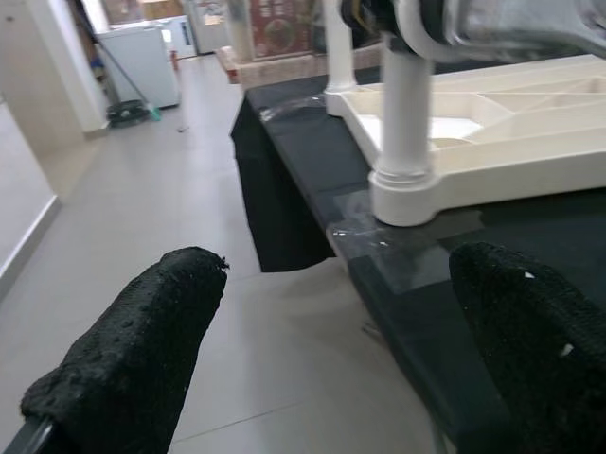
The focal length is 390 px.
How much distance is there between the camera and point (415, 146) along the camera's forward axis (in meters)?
0.28

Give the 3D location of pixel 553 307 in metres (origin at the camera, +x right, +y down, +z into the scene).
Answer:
(0.043, 0.014, 0.068)

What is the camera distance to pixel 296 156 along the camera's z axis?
451 millimetres

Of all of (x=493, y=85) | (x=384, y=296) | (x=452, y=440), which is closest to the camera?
(x=452, y=440)

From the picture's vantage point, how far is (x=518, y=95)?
438mm

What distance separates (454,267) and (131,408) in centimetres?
8.0

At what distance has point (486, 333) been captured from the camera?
0.280 ft

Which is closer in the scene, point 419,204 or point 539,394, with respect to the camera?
point 539,394

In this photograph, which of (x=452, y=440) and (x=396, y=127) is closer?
(x=452, y=440)

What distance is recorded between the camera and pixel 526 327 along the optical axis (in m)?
0.07

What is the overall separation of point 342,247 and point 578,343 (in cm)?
23.4

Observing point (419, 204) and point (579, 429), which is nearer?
point (579, 429)

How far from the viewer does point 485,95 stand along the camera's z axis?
17.81 inches

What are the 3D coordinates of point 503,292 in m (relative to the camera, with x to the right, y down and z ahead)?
(0.040, 0.013, 0.079)

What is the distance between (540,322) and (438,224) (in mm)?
244

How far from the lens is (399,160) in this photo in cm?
28.4

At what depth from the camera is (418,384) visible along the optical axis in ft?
0.63

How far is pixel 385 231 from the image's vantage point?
0.31 metres

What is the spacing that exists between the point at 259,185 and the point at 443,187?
2.032ft

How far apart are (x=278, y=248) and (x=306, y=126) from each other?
468 millimetres

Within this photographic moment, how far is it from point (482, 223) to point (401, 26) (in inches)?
6.22

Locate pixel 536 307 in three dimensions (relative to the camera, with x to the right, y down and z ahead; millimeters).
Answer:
(41, 15, 71)

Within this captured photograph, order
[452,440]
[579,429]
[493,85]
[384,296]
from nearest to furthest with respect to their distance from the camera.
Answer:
[579,429] → [452,440] → [384,296] → [493,85]
